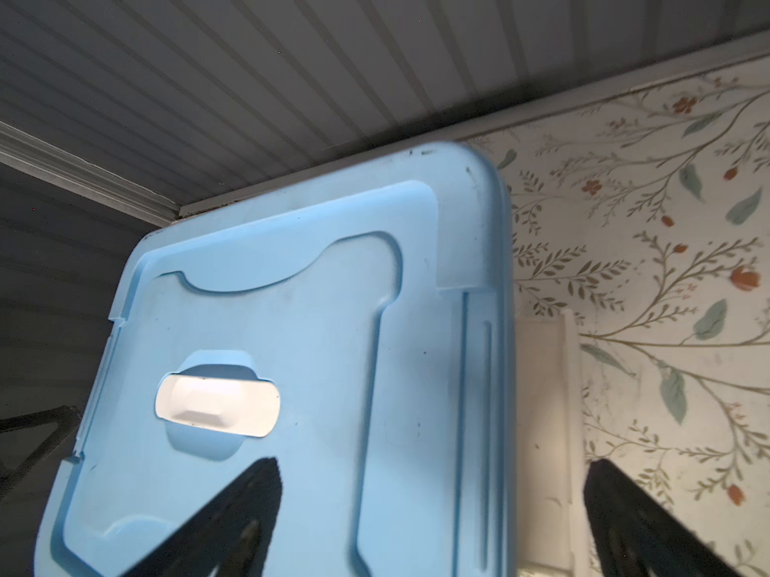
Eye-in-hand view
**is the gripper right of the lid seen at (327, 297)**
yes

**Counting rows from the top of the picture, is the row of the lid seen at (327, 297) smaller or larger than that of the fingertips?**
smaller

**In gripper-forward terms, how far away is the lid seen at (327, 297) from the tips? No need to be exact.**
8 centimeters

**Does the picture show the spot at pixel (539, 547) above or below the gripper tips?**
below

